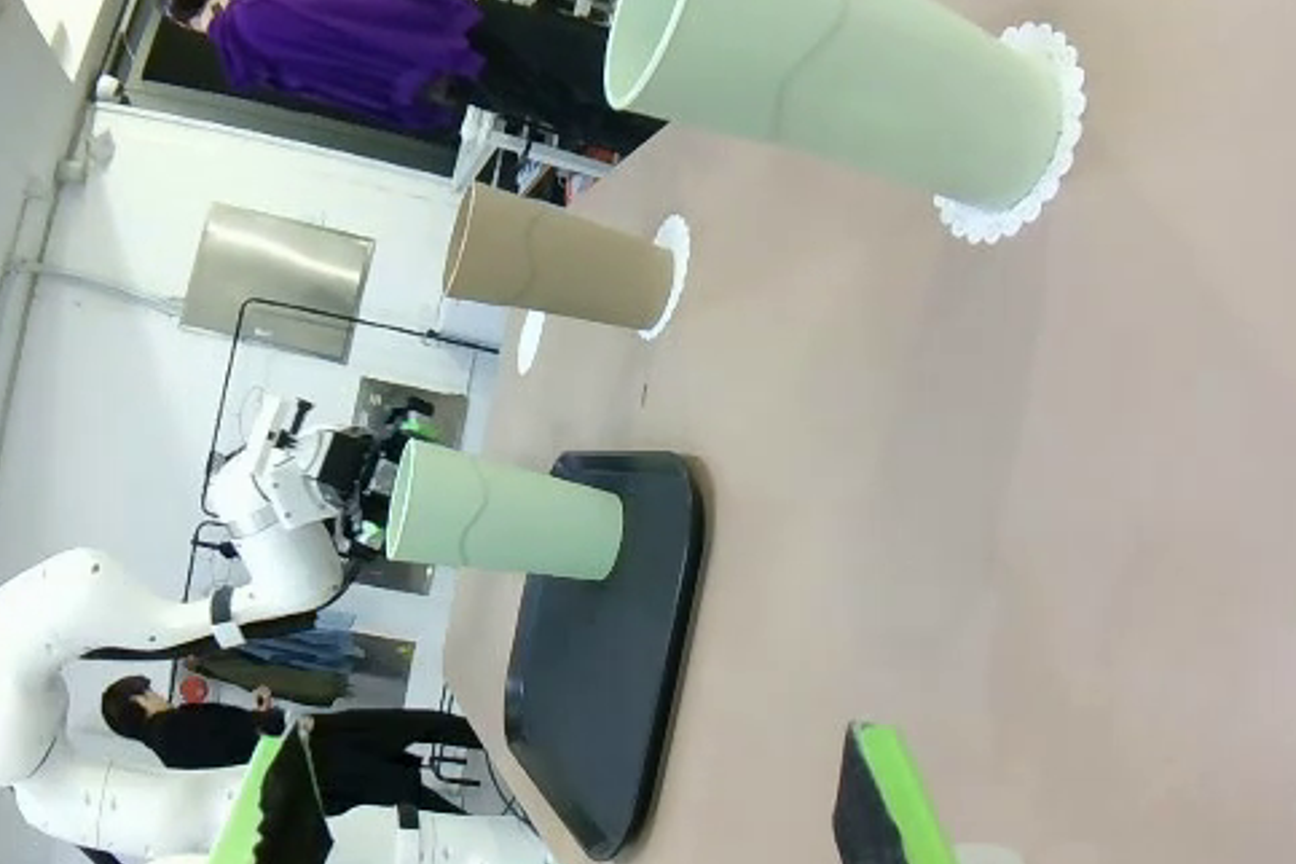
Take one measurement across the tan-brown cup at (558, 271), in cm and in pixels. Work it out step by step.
Actual size: about 7.1 cm
Edge pixels: (551, 311), (570, 214)
Size in the image = sqrt((570 - 551)^2 + (311 - 214)^2) = 99 px
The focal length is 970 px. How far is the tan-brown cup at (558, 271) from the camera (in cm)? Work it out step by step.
Depth = focal length * actual size / size in the image = 970 * 7.1 / 99 = 69.6 cm
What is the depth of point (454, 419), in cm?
446.5
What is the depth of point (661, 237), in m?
0.74
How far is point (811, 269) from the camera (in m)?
0.49
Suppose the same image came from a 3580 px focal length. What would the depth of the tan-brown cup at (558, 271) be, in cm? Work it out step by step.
Depth = focal length * actual size / size in the image = 3580 * 7.1 / 99 = 256.7 cm
